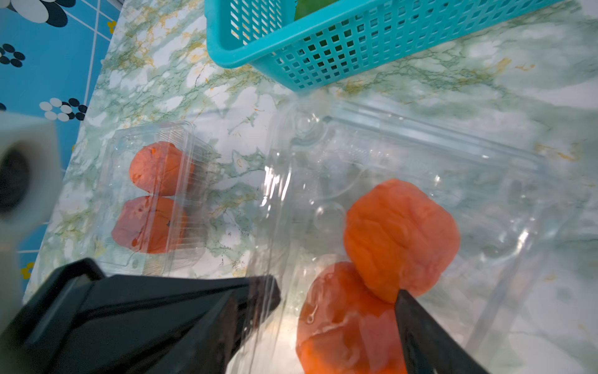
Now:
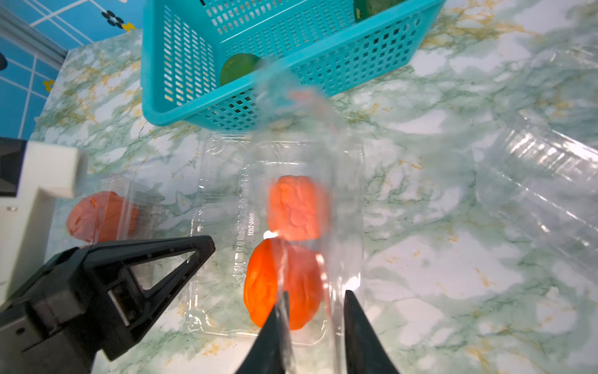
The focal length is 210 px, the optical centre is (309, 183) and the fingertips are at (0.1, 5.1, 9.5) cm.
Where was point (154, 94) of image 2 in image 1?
[220, 28]
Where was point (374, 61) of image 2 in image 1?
out of view
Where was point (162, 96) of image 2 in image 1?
[228, 31]
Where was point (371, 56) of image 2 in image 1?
out of view
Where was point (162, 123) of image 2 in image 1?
[229, 65]
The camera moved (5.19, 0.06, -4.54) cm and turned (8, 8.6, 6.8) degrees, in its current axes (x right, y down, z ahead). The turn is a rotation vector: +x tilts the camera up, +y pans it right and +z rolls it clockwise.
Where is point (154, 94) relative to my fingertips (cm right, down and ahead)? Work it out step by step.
Same point in image 1: (220, 28)
Lens distortion: small, but non-square pixels can throw off triangulation
Estimated depth ≈ 23.4 cm
Right of the camera ≈ -17.5 cm
Down from the camera ≈ -9.3 cm
From the fingertips = (right, down, depth) - fingertips = (-17.5, -9.3, 23.4) - (0.1, 5.1, 9.5) = (-17.6, -14.4, 13.9) cm
Would closing now pinch that exact spot? no
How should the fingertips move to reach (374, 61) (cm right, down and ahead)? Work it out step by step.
Same point in image 1: out of view, so can't triangulate
Estimated depth ≈ 25.3 cm
Right of the camera ≈ 7.8 cm
Down from the camera ≈ -13.7 cm
From the fingertips = (right, down, depth) - fingertips = (7.8, -13.7, 25.3) - (0.1, 5.1, 9.5) = (7.7, -18.8, 15.8) cm
Would closing now pinch that exact spot? no
